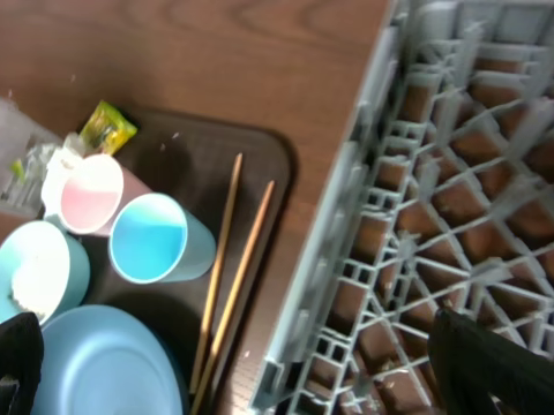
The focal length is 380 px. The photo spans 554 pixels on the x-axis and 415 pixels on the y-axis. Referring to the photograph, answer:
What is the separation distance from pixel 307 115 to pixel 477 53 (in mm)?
158

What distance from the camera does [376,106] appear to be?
11.78 inches

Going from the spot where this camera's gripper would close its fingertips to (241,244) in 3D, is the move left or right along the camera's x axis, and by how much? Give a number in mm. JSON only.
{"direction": "left", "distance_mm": 25}

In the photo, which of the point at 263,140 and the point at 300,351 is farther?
the point at 263,140

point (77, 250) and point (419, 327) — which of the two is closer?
point (419, 327)

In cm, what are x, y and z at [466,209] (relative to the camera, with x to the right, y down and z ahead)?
(15.5, 0.1, 32.4)

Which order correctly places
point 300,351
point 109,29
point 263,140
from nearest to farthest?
point 300,351 → point 263,140 → point 109,29

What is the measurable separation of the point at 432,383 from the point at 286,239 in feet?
0.876

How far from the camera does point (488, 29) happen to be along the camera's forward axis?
33.4cm

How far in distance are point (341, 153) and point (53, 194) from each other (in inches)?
13.17

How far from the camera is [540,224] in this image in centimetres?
30.8

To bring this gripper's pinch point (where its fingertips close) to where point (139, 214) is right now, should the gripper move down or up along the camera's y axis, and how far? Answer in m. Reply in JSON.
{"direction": "up", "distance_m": 0.028}

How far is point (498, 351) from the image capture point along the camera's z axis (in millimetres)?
74

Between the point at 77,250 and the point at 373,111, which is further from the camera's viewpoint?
the point at 77,250

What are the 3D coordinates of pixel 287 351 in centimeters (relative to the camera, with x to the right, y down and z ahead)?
(0.7, 9.8, 25.7)

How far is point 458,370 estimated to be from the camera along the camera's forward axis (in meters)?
0.083

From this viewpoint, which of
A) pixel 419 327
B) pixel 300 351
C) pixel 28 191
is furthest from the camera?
pixel 28 191

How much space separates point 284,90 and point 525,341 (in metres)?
0.304

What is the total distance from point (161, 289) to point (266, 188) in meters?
0.150

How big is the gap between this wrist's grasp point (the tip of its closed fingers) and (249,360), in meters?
0.263

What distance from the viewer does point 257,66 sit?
42.4 cm

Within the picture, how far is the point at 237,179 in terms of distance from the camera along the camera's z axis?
0.384 metres

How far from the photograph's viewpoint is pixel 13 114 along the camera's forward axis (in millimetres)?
396

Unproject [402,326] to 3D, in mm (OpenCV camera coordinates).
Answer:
(96, 93, 302)

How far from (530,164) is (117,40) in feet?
1.646

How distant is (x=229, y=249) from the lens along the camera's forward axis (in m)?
0.368

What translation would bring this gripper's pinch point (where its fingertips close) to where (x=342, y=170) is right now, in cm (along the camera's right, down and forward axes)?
(5.4, -6.0, 16.9)
